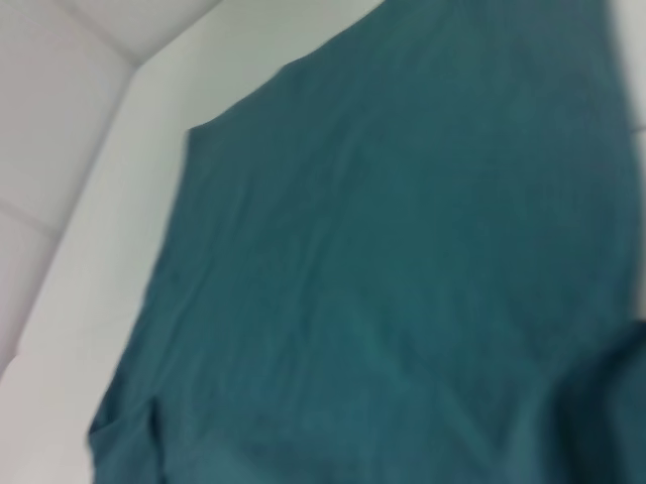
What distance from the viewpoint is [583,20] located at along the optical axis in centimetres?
43.7

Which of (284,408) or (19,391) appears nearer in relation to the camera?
(284,408)

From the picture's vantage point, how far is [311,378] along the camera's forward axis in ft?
1.458

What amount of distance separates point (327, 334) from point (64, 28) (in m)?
0.866

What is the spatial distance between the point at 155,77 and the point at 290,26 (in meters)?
0.388

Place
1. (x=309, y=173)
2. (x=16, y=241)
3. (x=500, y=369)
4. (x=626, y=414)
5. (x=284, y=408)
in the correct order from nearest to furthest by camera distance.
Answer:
(x=626, y=414)
(x=500, y=369)
(x=284, y=408)
(x=309, y=173)
(x=16, y=241)

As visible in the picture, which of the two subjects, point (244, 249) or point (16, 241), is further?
point (16, 241)

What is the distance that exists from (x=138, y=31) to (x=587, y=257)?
97.0cm

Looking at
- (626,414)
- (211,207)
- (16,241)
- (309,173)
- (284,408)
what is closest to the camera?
(626,414)

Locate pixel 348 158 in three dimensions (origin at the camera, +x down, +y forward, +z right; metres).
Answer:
(-0.077, 0.550, 0.017)

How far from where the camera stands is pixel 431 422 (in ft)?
1.173

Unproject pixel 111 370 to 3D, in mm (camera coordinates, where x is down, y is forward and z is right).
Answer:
(135, 657, -232)

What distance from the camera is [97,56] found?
3.606ft

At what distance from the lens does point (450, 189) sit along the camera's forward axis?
44.3 centimetres

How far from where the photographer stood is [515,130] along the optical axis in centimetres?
42.8

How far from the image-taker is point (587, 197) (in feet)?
1.189

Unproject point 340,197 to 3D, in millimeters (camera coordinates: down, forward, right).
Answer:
(-41, 530, 10)

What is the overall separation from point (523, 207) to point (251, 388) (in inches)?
9.79

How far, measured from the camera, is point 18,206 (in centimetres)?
95.7

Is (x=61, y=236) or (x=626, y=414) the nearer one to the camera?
(x=626, y=414)

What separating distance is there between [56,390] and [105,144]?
49.7 centimetres

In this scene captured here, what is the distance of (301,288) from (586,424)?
10.22 inches

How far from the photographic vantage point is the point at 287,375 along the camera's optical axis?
18.28 inches
